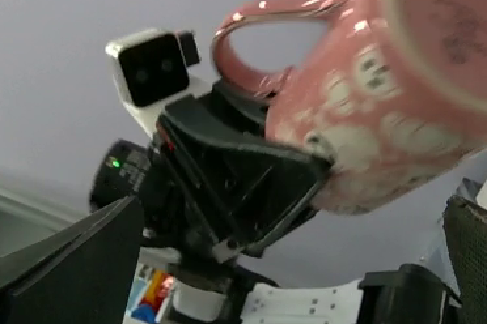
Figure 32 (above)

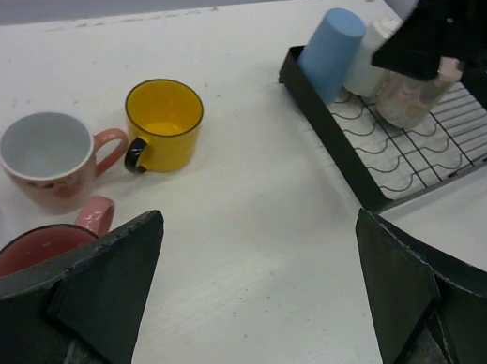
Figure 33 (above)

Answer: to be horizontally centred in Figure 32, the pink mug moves left.
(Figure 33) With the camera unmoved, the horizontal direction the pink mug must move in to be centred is right.
